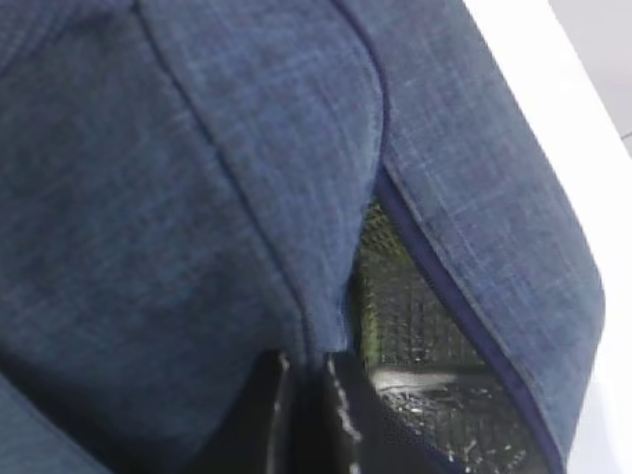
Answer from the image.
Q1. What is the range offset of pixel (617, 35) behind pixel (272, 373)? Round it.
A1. 69 cm.

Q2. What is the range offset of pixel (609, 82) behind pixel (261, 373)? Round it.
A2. 75 cm.

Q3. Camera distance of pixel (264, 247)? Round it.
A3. 11 cm.

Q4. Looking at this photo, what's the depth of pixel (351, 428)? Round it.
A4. 9 cm.

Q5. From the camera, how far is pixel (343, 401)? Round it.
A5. 10 cm.

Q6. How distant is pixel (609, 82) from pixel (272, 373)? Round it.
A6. 86 cm.

